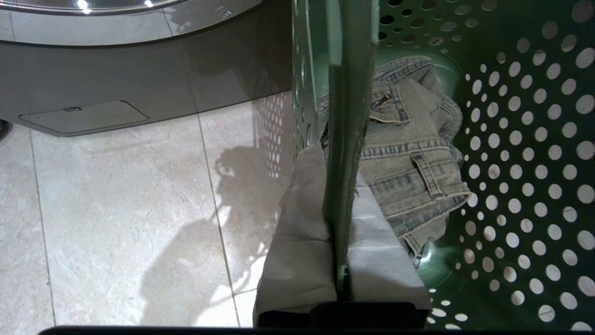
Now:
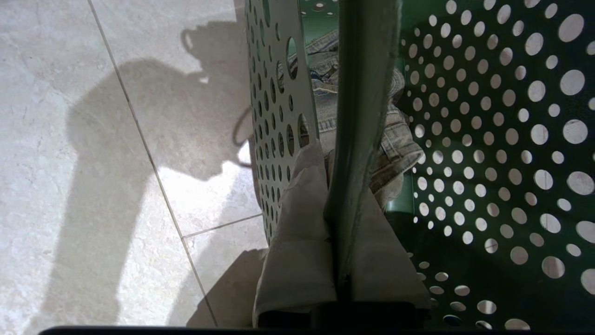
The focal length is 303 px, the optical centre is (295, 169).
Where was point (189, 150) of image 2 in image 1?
[247, 224]
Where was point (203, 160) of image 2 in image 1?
[257, 232]
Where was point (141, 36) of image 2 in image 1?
[226, 147]
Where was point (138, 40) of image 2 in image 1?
[225, 149]
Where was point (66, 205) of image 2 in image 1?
[154, 260]
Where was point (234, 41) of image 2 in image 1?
[286, 151]
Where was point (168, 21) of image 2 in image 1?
[245, 138]
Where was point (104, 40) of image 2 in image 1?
[204, 148]
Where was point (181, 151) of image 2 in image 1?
[242, 225]
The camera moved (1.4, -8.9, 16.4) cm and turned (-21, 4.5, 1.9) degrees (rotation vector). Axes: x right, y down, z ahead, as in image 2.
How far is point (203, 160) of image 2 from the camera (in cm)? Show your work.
In image 1: (257, 232)
Lens distortion: small
Corrected for the turn = (257, 232) rotated by (21, -4.5, -1.9) degrees = (233, 121)
Disparity in y = 121 - 160 = -39 px
Pixels from centre = 121 - 169 = -48 px
Depth = (focal length × move down - pixels from centre × move ahead) / disparity = (303 × (-8.9) - (-48) × 16.4) / (-39) = (-2696.7 - (-787.2)) / (-39) = -1909.5 / (-39) = 49.0 cm
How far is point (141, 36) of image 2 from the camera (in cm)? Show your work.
In image 1: (226, 147)
Lens distortion: small
Corrected for the turn = (226, 147) rotated by (21, -4.5, -1.9) degrees = (189, 28)
Disparity in x = 189 - 141 = 48 px
Pixels from centre = 189 - 295 = -106 px
Depth = (focal length × move right - pixels from centre × move ahead) / disparity = (303 × 1.4 - (-106) × 16.4) / 48 = (424.2 - (-1738.4)) / 48 = 2162.6 / 48 = 45.1 cm
